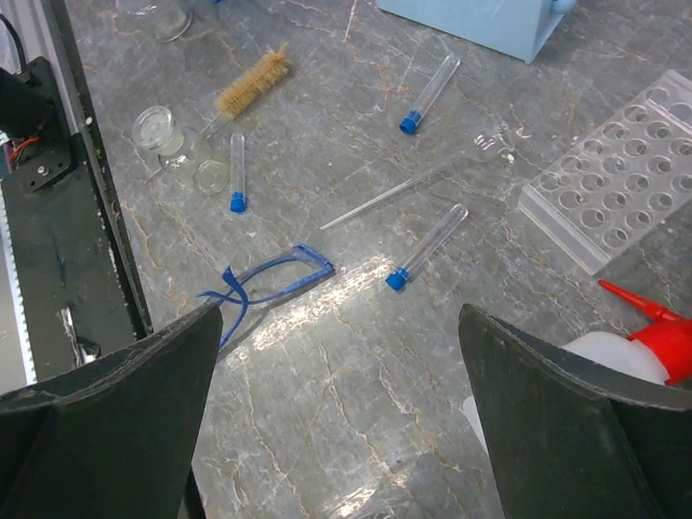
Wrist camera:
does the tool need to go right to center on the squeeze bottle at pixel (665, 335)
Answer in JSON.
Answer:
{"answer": true}
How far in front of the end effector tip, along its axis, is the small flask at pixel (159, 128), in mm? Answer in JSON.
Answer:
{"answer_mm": 223}
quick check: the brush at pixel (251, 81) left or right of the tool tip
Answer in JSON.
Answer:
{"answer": "left"}
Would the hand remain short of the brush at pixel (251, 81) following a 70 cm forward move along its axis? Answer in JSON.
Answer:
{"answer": false}
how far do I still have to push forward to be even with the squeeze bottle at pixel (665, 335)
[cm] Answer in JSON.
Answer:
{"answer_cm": 4.4}
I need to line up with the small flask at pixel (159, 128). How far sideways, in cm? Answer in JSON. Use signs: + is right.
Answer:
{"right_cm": -14.6}
